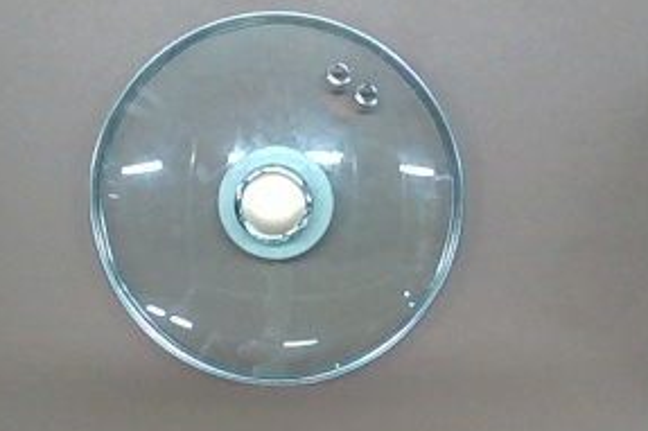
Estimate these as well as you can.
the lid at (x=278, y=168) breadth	24 centimetres
